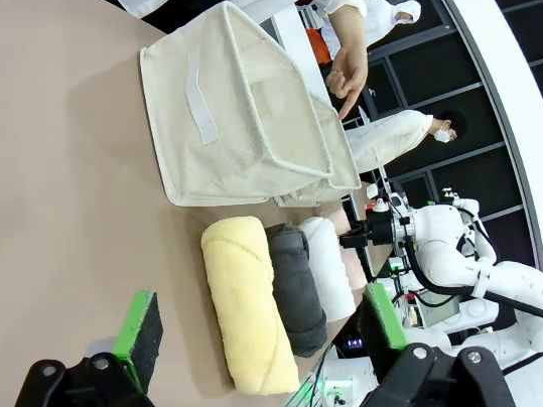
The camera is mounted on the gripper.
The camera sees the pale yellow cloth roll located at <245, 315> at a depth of 16 inches.
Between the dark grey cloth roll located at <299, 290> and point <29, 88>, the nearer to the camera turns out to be point <29, 88>.
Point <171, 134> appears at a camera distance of 16 inches.
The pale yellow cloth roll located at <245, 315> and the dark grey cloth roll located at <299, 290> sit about 6 inches from each other.
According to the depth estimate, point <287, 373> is 16 inches from the camera.
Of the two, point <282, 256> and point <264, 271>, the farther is point <282, 256>.
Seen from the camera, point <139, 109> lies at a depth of 16 inches.
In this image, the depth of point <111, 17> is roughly 16 inches.
